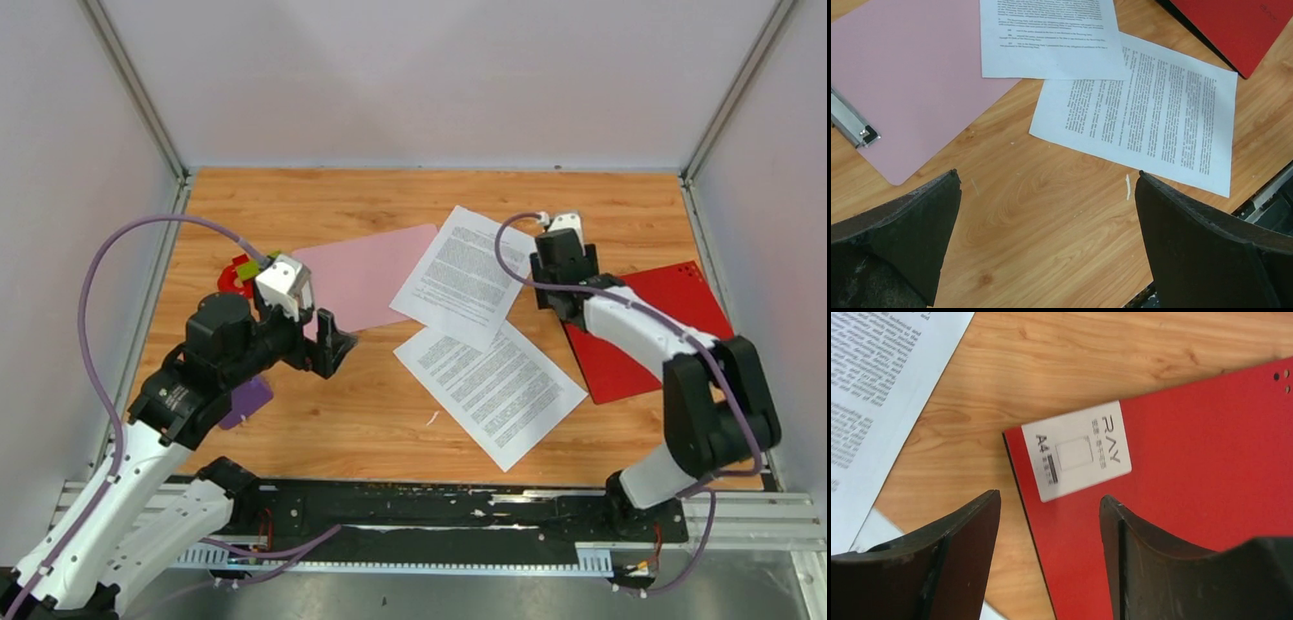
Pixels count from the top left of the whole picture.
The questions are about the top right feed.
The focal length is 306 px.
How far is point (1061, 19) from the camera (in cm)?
45.8
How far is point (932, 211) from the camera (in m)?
0.112
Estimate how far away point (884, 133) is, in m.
0.358
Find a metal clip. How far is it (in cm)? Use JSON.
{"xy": [841, 113], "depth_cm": 35.2}
